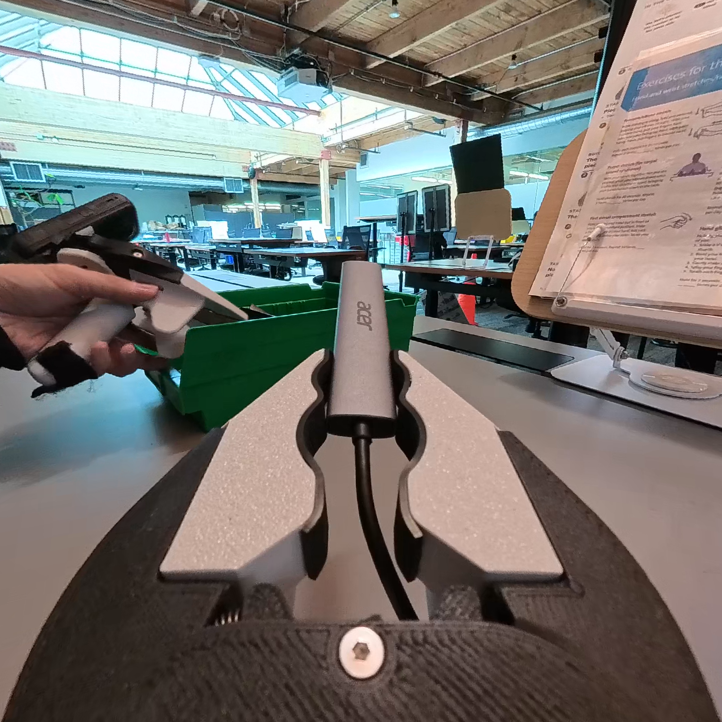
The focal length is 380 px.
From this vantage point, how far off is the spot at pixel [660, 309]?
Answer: Roughly 34.5 cm.
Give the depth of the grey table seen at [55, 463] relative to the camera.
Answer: Roughly 30.6 cm.
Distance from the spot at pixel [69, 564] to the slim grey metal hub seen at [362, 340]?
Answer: Roughly 21.7 cm.
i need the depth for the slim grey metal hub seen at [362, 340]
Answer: Roughly 13.9 cm.
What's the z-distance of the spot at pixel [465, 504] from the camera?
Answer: Roughly 7.2 cm.
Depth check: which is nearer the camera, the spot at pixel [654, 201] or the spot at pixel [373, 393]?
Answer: The spot at pixel [373, 393].
